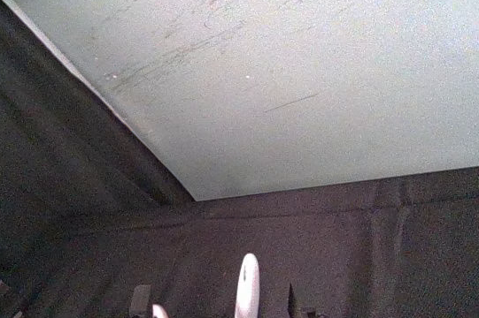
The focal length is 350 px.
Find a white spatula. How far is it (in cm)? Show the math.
Location: (249, 276)
Endpoints: (236, 308), (258, 311)
Apparent size = sqrt((258 - 236)^2 + (311 - 308)^2) = 22 px
Actual size ≈ 1.1 cm
Distance from the camera = focal length * actual size / apparent size = 350 * 1.1 / 22 = 17.5 cm
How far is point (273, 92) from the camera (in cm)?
72.6
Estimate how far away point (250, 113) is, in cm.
79.4
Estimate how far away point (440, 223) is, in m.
0.30
